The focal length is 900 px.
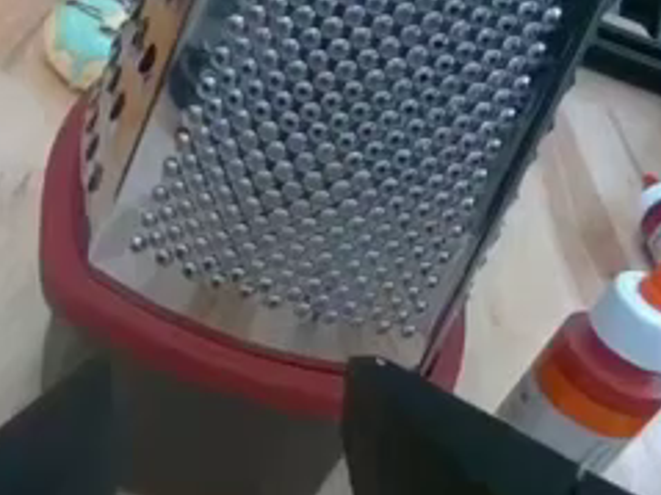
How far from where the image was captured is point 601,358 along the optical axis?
0.271 meters

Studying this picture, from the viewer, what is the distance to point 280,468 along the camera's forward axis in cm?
25.4

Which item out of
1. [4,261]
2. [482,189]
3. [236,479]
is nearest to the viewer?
[482,189]

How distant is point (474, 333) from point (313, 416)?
0.190 meters

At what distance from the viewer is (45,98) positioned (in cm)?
41.4

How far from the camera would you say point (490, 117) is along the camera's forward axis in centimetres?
19.5

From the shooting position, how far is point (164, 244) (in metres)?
0.206

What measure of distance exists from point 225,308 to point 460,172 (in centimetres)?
6.2

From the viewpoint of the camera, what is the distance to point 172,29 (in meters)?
0.190

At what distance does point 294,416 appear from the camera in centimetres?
22.3

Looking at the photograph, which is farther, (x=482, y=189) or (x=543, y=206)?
(x=543, y=206)

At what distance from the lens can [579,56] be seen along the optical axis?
19.3cm

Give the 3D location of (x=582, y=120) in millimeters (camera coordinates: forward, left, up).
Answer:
(664, -170, 89)

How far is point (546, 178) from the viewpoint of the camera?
0.562 m

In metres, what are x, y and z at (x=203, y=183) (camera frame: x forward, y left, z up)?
(0.198, 0.029, 0.014)

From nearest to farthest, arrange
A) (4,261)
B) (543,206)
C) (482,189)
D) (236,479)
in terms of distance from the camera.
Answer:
1. (482,189)
2. (236,479)
3. (4,261)
4. (543,206)

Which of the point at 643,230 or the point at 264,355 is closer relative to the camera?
the point at 264,355

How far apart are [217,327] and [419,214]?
0.178 ft

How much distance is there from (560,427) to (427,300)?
0.086 meters

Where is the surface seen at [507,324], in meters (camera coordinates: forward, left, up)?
(0.419, -0.076, -0.034)

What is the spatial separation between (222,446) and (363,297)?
63 mm

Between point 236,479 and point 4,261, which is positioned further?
point 4,261
